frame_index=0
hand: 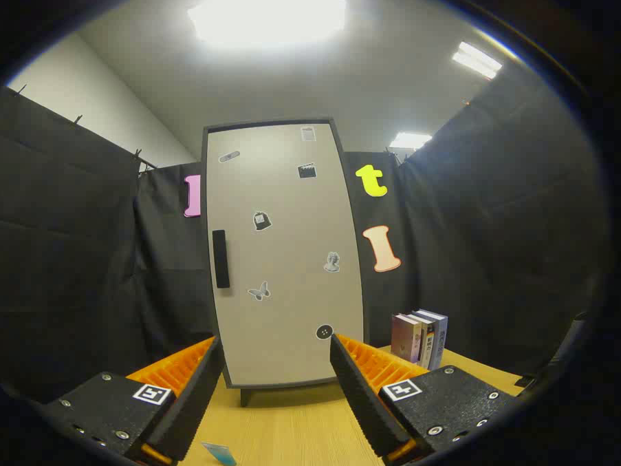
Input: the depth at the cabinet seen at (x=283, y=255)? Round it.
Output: About 51 centimeters.
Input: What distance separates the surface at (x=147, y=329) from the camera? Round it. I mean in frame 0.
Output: Close to 96 centimeters.
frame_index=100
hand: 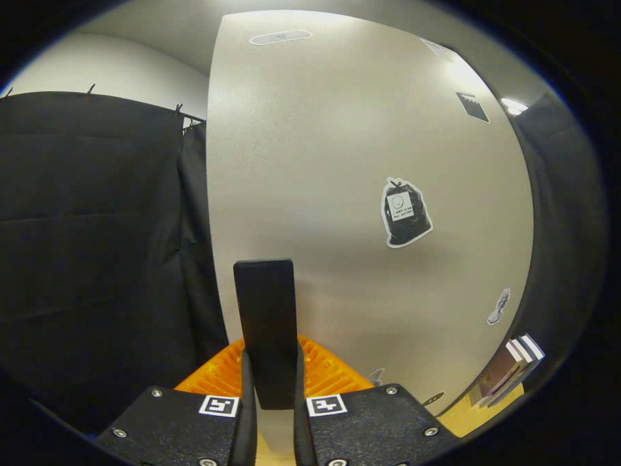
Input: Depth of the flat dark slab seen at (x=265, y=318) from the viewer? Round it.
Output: 12 centimeters from the camera.
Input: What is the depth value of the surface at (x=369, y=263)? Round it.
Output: Maybe 17 centimeters.
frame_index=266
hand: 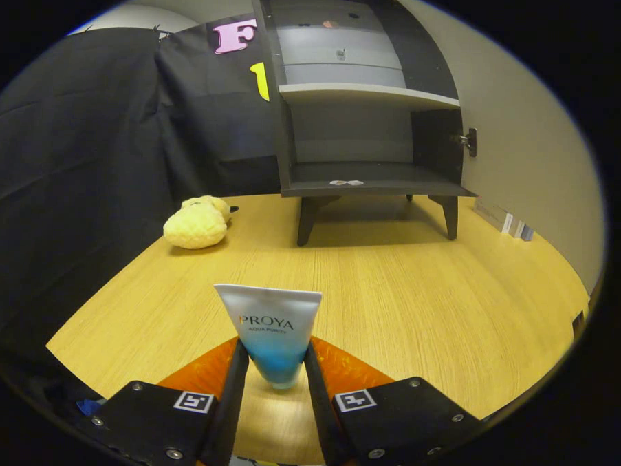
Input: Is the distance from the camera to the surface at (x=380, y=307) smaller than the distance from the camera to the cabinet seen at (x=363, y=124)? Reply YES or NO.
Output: YES.
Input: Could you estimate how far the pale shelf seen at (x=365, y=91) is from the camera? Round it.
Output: Roughly 29 centimeters.
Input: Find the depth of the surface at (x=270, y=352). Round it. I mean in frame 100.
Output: Roughly 12 centimeters from the viewpoint.
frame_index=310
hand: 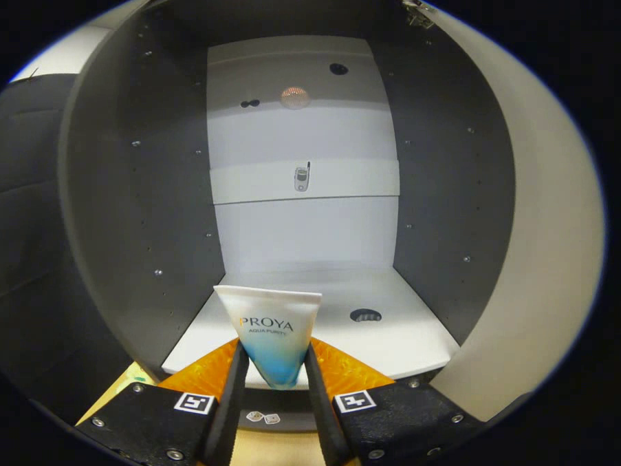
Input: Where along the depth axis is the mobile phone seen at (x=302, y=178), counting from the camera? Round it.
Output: The depth is 39 centimeters.
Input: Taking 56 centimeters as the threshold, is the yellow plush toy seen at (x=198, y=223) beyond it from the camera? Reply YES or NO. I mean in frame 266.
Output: NO.
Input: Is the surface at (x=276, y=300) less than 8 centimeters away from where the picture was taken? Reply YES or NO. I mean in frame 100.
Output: NO.
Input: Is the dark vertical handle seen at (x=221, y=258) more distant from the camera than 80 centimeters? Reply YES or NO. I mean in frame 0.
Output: NO.
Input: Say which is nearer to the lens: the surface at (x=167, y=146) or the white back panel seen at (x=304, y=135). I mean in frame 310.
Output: The surface at (x=167, y=146) is the nearer one.
